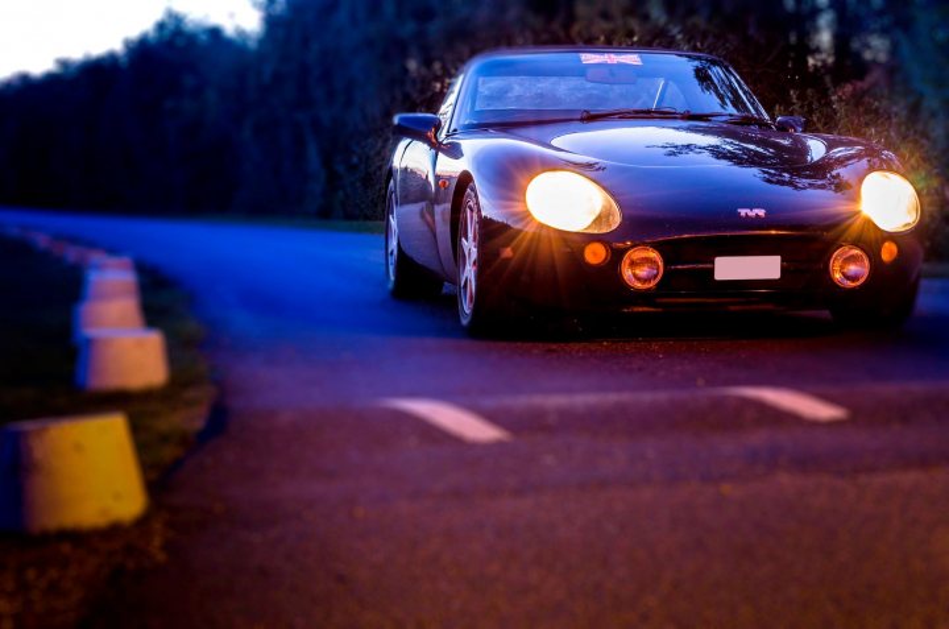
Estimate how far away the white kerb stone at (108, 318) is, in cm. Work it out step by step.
Endpoints: (71, 320), (141, 309)
Actual size ≈ 32.2 cm
Apparent size = √((141 − 71)² + (320 − 309)²) = 71 px
Focal length ≈ 1620 px
Distance from the camera = focal length × actual size / apparent size = 1620 × 32.2 / 71 = 734.7 cm
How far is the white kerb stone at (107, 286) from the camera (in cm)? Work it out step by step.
Endpoints: (82, 286), (138, 283)
Actual size ≈ 26.0 cm
Apparent size = √((138 − 82)² + (286 − 283)²) = 56 px
Distance from the camera = focal length × actual size / apparent size = 1620 × 26.0 / 56 = 752.1 cm
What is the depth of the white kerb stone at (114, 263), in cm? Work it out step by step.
Endpoints: (88, 261), (135, 266)
Actual size ≈ 26.4 cm
Apparent size = √((135 − 88)² + (266 − 261)²) = 47 px
Distance from the camera = focal length × actual size / apparent size = 1620 × 26.4 / 47 = 910.0 cm
